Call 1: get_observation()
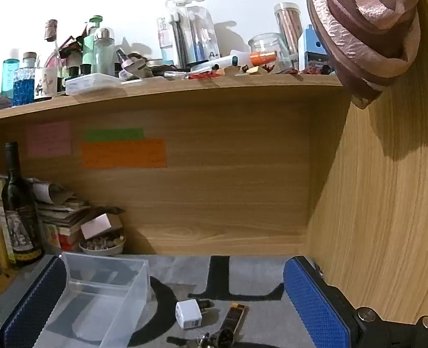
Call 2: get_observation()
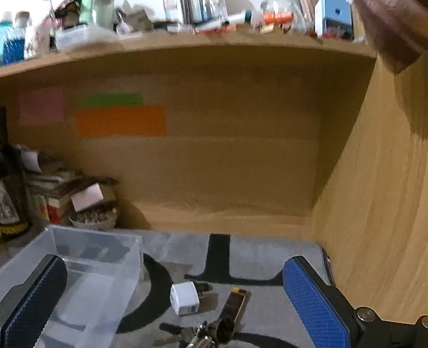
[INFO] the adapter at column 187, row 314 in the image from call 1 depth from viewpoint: 33 centimeters
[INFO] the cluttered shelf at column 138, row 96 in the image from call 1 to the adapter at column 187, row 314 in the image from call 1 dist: 32 centimeters
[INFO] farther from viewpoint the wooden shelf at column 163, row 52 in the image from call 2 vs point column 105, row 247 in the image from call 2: point column 105, row 247 in the image from call 2
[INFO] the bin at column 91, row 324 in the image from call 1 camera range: 31 centimeters
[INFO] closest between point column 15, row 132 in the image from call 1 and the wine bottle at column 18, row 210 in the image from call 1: the wine bottle at column 18, row 210 in the image from call 1
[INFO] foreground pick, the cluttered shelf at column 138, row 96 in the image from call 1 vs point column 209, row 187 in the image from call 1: the cluttered shelf at column 138, row 96 in the image from call 1
